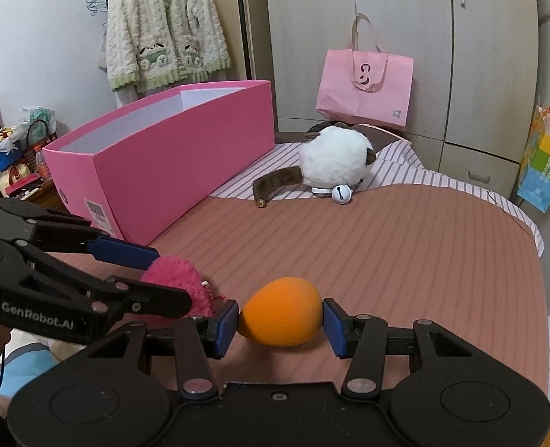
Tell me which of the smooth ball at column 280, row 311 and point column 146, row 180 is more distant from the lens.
point column 146, row 180

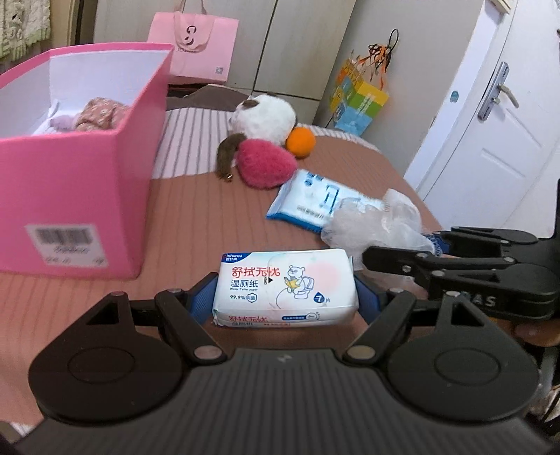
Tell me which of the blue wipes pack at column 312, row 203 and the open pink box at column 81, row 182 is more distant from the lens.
the blue wipes pack

